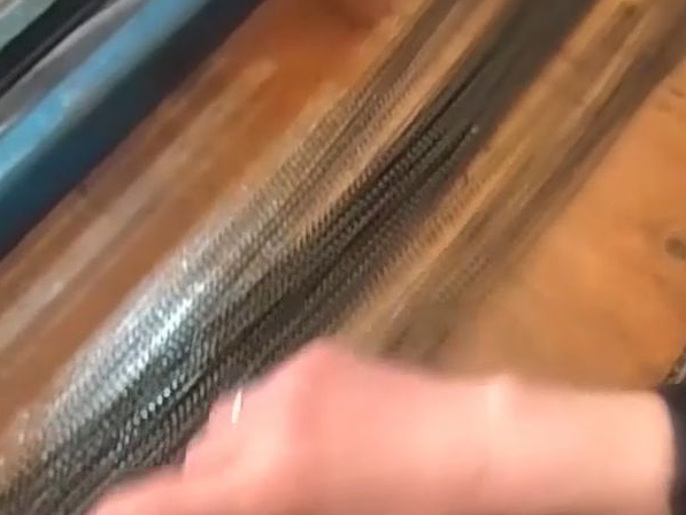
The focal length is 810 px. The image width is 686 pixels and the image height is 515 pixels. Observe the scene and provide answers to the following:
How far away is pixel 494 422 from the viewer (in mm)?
320

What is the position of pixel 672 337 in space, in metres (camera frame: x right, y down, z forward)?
(0.166, 0.040, 0.398)

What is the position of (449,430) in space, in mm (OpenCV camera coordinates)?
(42, 67, 319)

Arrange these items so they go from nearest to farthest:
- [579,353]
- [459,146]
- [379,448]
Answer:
[379,448] < [579,353] < [459,146]

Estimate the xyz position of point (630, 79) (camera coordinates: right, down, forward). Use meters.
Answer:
(0.169, -0.104, 0.458)

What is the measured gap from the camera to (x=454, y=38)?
19.06 inches

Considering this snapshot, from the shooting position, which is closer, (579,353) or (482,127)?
(579,353)

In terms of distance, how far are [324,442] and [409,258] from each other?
5.80 inches

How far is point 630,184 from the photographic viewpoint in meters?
0.429

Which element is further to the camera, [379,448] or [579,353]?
[579,353]

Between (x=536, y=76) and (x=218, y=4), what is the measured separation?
0.185 meters

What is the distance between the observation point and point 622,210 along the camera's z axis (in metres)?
0.425

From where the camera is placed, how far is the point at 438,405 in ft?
1.061

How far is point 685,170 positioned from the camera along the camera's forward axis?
1.395 feet

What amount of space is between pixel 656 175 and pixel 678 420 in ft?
0.551

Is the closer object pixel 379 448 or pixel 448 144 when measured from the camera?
pixel 379 448

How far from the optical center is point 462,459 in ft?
1.037

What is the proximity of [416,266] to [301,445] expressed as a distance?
0.488 feet

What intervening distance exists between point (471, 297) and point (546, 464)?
126mm

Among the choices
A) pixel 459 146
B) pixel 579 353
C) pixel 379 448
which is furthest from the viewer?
pixel 459 146

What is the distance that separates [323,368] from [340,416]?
22 mm

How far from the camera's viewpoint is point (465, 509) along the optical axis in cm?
31.2

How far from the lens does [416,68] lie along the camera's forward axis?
48.0 centimetres
